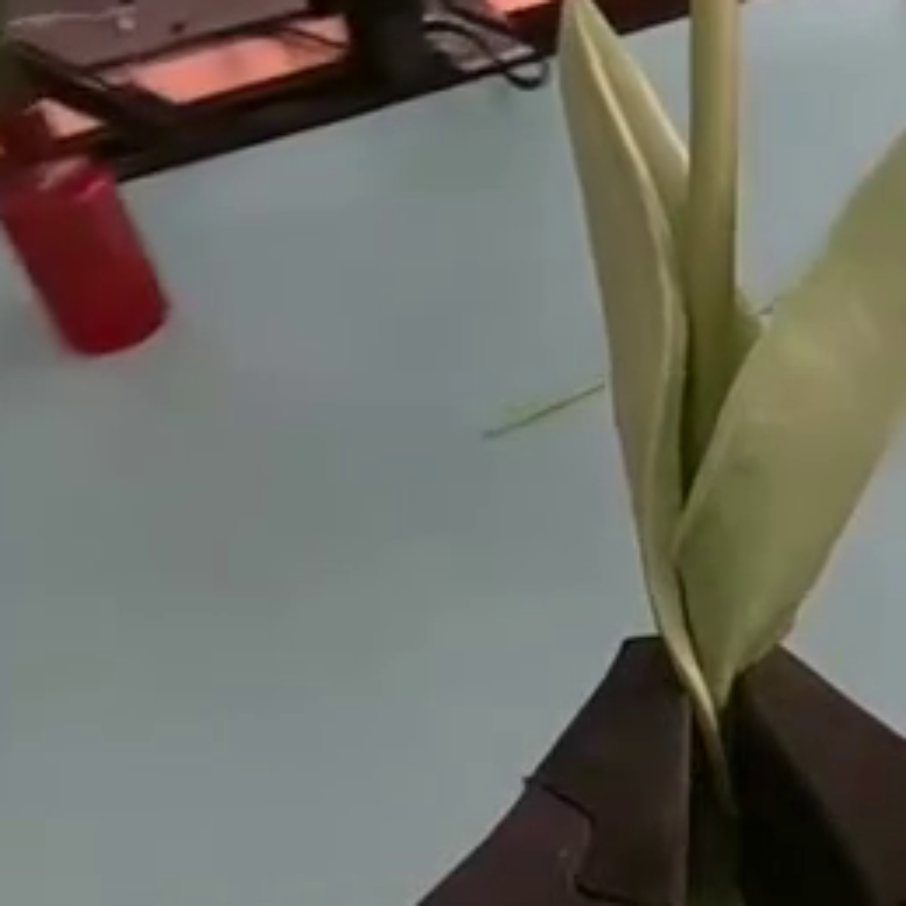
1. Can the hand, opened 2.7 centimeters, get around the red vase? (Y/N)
N
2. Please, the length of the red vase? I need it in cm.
9.9
